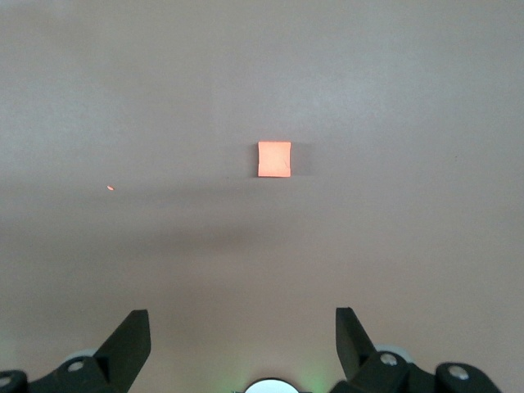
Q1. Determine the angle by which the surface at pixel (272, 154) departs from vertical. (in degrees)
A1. approximately 86 degrees

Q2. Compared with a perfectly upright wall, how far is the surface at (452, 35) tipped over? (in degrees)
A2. approximately 90 degrees

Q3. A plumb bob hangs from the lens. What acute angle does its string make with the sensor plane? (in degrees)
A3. approximately 77 degrees

